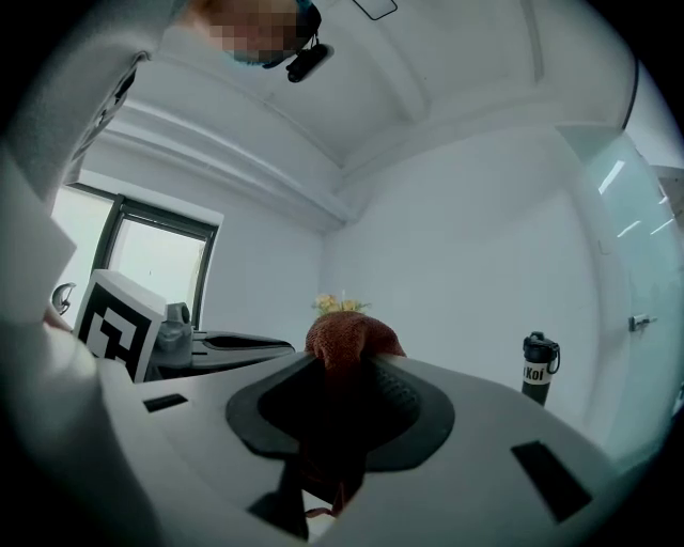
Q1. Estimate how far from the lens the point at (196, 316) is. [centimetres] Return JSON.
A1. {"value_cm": 107.9}

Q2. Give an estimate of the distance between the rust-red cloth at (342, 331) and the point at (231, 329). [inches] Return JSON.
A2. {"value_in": 52.4}

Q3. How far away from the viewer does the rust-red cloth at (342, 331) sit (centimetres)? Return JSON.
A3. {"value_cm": 10.1}

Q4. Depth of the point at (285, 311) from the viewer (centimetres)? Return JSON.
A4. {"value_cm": 142.4}

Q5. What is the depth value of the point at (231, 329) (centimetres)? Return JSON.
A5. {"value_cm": 106.1}

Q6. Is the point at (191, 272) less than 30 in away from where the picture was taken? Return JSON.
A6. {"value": false}

